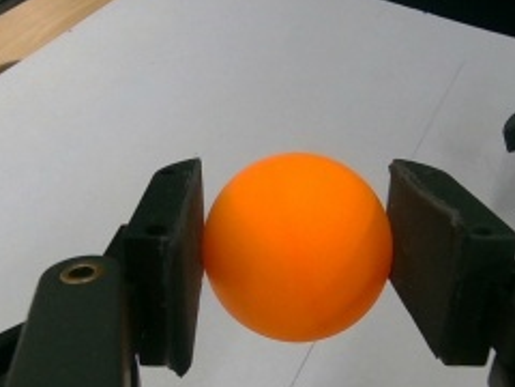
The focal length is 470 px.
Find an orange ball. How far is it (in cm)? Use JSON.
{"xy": [295, 235], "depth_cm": 9.2}
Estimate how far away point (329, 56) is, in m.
0.384
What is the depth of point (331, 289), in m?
0.092
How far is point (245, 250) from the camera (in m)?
0.095
